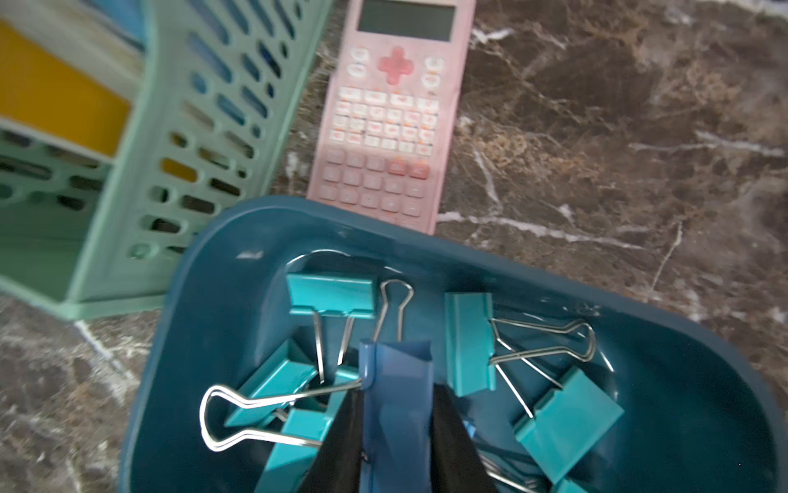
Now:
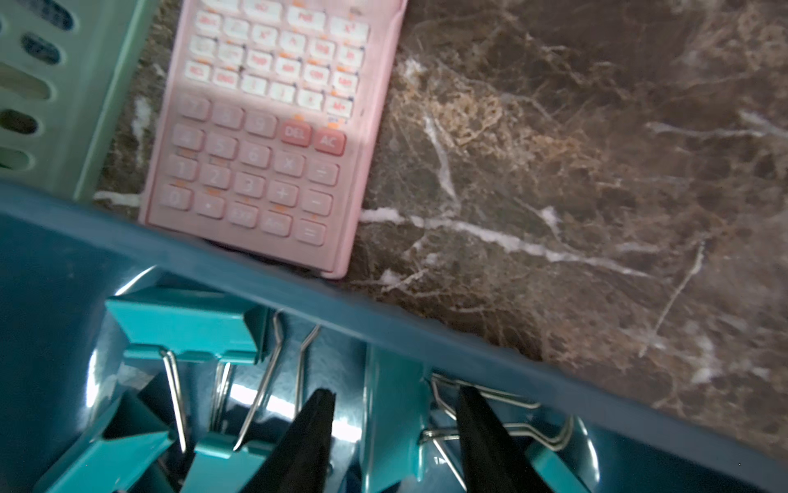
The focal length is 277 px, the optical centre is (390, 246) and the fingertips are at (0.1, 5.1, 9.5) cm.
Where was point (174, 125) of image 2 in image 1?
[324, 167]
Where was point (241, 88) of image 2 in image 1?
[364, 143]
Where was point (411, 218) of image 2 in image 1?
[469, 218]
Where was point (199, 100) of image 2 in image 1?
[338, 152]
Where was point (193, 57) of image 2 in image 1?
[334, 127]
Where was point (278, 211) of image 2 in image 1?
[388, 215]
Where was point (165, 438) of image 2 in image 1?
[313, 369]
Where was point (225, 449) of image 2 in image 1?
[354, 374]
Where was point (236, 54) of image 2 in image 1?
[360, 124]
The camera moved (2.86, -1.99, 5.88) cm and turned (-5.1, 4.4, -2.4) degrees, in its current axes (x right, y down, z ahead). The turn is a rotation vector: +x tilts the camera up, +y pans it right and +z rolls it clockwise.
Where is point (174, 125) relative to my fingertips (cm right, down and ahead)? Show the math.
Same point in image 1: (324, 167)
Lens distortion: small
With the camera's turn undone = (324, 167) rotated by (5.1, -4.4, 2.4) degrees = (303, 134)
Parallax in x = 303 - 174 = 129 px
Pixels from centre = 303 - 390 = -87 px
Depth = (focal length * move right - pixels from centre * move ahead) / parallax = (277 * 2.86 - (-87) * 5.88) / 129 = (792.22 - (-511.56)) / 129 = 1303.78 / 129 = 10.1 cm
Right of the camera ~ -7.9 cm
Down from the camera ~ -4.1 cm
From the fingertips = (right, down, depth) - fingertips = (-7.9, -4.1, 10.1) - (0.1, 5.1, 9.5) = (-8.0, -9.2, 0.6) cm
Between the fingers? no
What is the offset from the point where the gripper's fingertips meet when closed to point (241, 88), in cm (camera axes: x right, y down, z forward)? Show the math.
Same point in image 1: (364, 143)
Lens distortion: small
With the camera's turn undone = (364, 143) rotated by (5.1, -4.4, 2.4) degrees = (346, 111)
Parallax in x = 346 - 241 = 105 px
Pixels from centre = 346 - 390 = -44 px
Depth = (focal length * move right - pixels from centre * move ahead) / parallax = (277 * 2.86 - (-44) * 5.88) / 105 = (792.22 - (-258.72)) / 105 = 1050.94 / 105 = 10.0 cm
Right of the camera ~ -5.4 cm
Down from the camera ~ -5.3 cm
From the fingertips = (right, down, depth) - fingertips = (-5.4, -5.3, 10.0) - (0.1, 5.1, 9.5) = (-5.5, -10.4, 0.5) cm
Between the fingers? no
